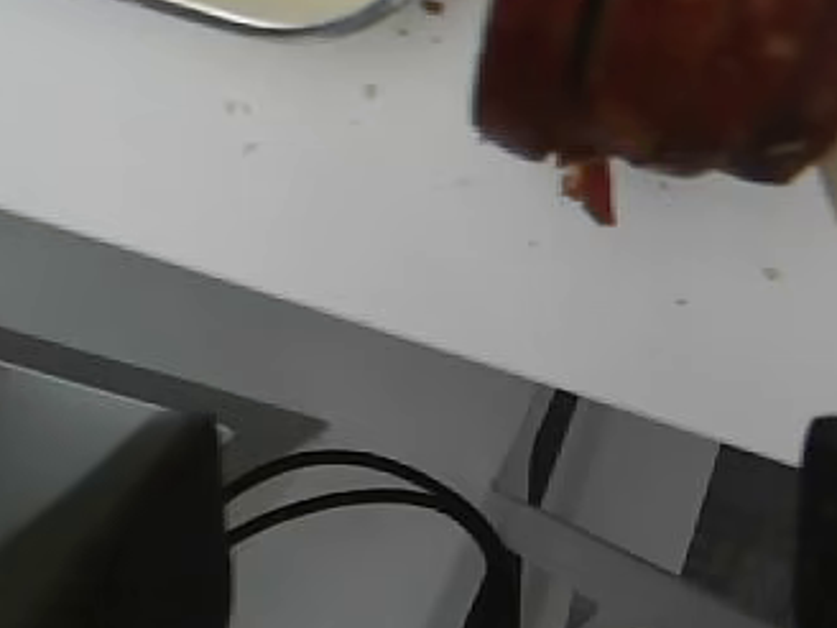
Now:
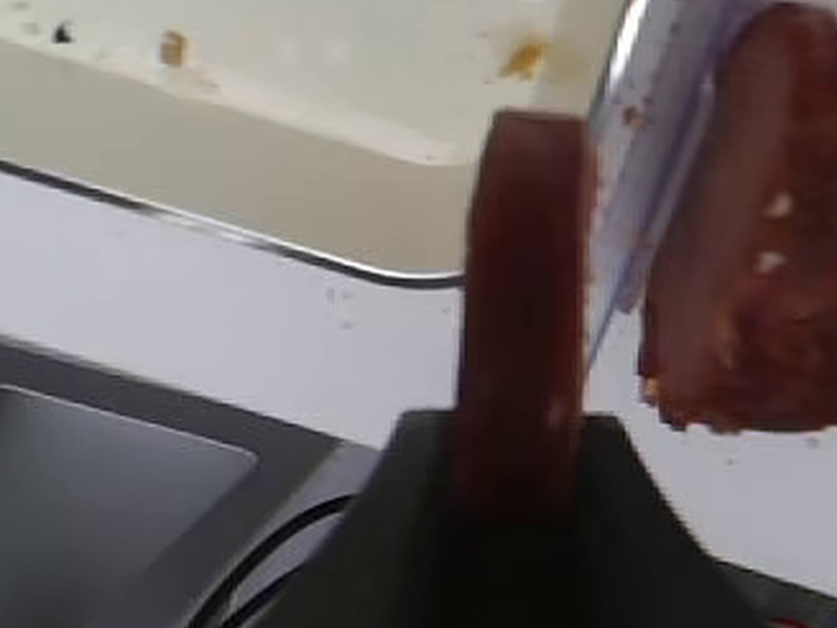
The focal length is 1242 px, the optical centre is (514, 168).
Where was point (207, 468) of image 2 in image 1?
hidden
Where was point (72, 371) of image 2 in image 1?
[47, 345]
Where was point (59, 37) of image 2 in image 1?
out of view
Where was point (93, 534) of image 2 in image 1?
hidden
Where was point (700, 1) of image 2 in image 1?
out of view
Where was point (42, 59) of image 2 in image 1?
out of view
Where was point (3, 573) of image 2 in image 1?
out of view
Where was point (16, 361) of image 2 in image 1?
out of view
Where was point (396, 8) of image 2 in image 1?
out of view
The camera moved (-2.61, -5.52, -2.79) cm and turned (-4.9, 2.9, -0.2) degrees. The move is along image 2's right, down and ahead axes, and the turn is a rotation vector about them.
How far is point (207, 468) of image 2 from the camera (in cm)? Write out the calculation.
In image 1: hidden, so can't triangulate
Depth ≈ 46.6 cm
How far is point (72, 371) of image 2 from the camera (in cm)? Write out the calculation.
In image 1: (47, 345)
Lens distortion: small
Without the rotation = (47, 345) rotated by (4.9, -2.9, 0.2) degrees = (-22, 238)
Parallax in y = 238 - 371 = -133 px
Pixels from centre = 238 - 168 = 70 px
Depth = (focal length * move down - pixels from centre * move ahead) / parallax = (1242 * (-5.52) - 70 * (-2.79)) / (-133) = (-6855.84 - (-195.3)) / (-133) = -6660.54 / (-133) = 50.1 cm
